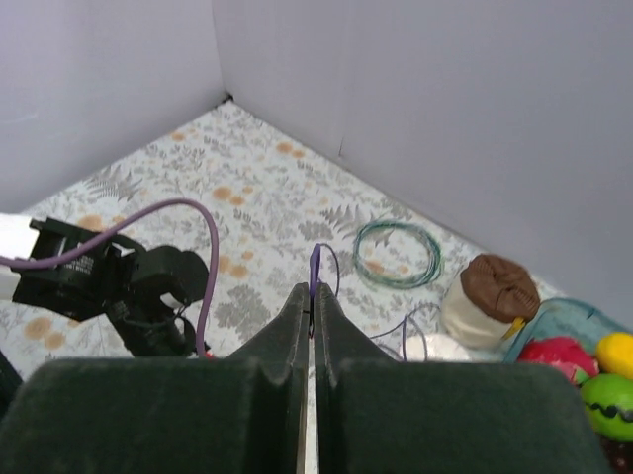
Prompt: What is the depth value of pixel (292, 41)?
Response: 81.7 centimetres

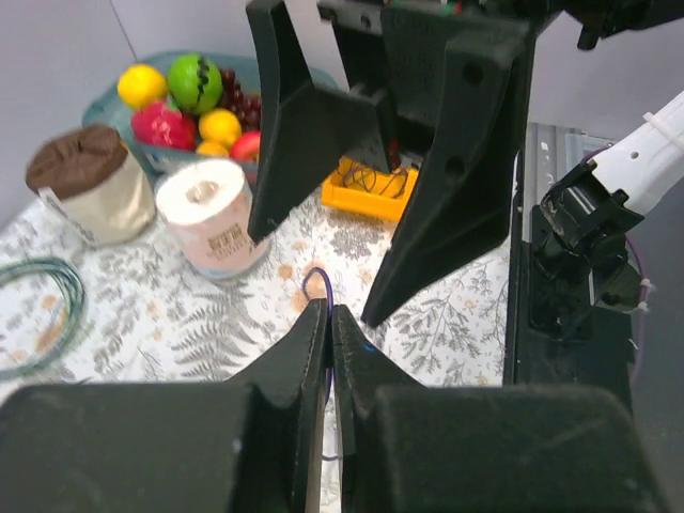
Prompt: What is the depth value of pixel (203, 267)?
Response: 52.0 centimetres

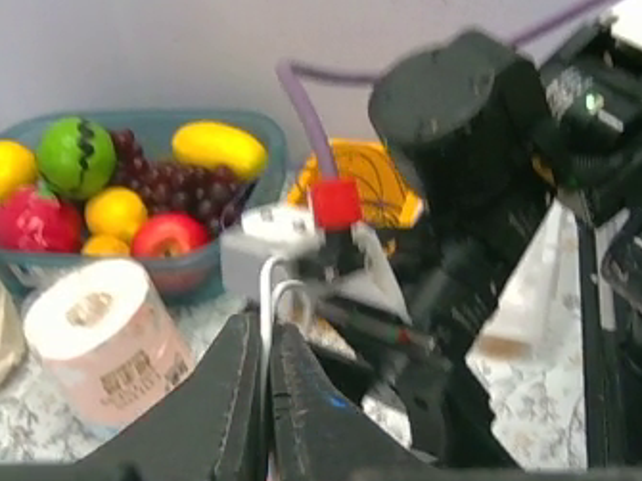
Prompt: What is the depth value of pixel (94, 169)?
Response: 74.3 centimetres

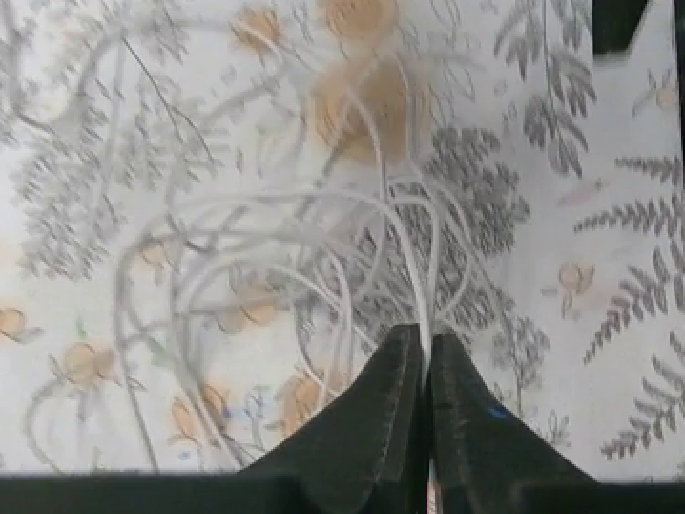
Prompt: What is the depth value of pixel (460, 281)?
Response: 24.2 centimetres

